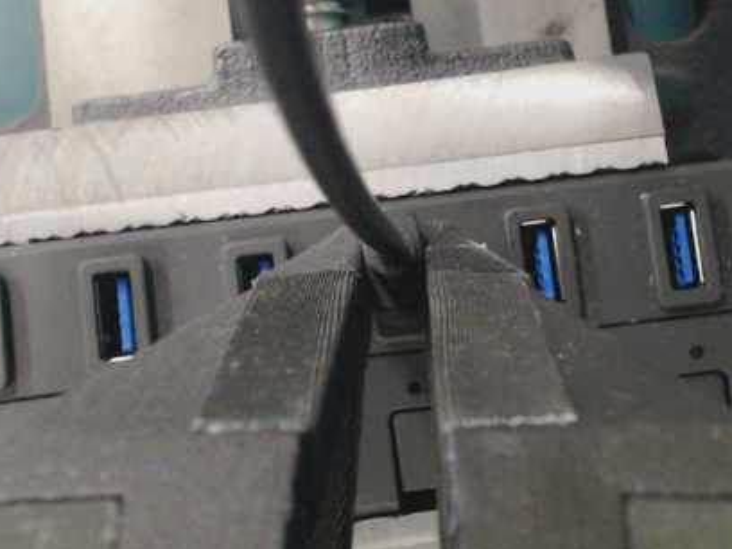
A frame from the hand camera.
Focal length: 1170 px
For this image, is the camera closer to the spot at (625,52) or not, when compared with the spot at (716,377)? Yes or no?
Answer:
no
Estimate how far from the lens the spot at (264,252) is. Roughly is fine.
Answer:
The scene depth at the spot at (264,252) is 0.18 meters.
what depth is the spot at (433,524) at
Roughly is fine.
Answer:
The distance between the lens and the spot at (433,524) is 0.18 meters.
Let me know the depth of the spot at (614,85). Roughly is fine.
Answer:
The scene depth at the spot at (614,85) is 0.18 meters.
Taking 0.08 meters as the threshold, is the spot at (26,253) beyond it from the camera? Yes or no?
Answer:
yes
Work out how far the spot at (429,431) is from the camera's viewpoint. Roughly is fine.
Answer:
Relative to the camera, the spot at (429,431) sits at a depth of 0.17 meters.
